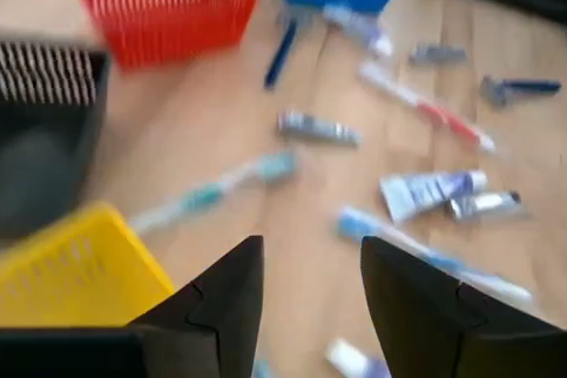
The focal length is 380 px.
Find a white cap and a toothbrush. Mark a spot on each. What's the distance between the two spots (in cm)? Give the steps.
White cap: pixel (349, 360), depth ≈ 24.3 cm
Toothbrush: pixel (359, 225), depth ≈ 29.2 cm
Difference in the image plane ≈ 8.4 cm
Depth difference = 29.2 − 24.3 = 4.9 cm
Straight-line distance = √(difference in the image plane² + depth difference²) = √(8.4² + 4.9²) = 9.7 cm
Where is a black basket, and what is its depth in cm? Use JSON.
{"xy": [4, 108], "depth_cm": 30.6}
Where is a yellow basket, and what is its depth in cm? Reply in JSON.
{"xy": [82, 278], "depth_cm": 23.0}
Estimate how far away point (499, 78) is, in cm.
45.4
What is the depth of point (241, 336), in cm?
7.7
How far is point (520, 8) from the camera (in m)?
0.557
